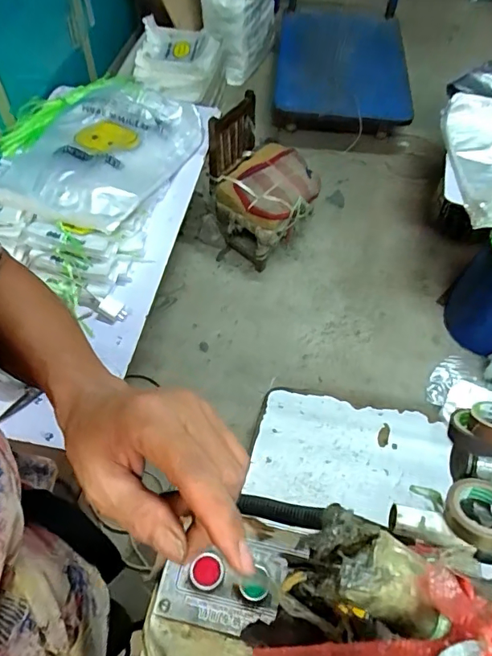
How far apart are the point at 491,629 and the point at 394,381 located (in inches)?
56.43

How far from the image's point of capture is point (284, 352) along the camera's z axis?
1.520 meters

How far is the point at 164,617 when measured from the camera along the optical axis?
40.6 centimetres

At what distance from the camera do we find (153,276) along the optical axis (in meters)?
1.264

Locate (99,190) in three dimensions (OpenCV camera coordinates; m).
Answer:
(-0.377, -0.353, 1.245)

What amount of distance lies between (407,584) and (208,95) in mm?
2609

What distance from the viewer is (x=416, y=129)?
208.9cm

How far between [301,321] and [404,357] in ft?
1.206

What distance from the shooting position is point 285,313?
1.705m

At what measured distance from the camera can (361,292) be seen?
1.741 meters

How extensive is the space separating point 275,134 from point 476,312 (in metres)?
1.276

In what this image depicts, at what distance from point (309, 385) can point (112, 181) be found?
0.844 metres

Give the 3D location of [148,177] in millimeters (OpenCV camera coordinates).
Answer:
(-266, -410, 1316)

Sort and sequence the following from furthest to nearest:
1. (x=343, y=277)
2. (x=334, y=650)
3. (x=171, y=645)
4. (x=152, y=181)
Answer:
(x=343, y=277) > (x=152, y=181) > (x=171, y=645) > (x=334, y=650)

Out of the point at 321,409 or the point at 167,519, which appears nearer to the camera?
the point at 167,519

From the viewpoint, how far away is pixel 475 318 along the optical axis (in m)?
1.530

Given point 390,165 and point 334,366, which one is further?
point 390,165

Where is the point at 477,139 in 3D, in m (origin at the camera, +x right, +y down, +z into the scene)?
(0.703, -0.571, 1.467)

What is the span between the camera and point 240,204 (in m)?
1.563

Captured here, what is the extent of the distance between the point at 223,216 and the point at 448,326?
852 millimetres

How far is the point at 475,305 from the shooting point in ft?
4.912

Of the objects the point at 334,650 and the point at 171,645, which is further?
the point at 171,645

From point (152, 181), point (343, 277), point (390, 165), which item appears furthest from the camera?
point (390, 165)
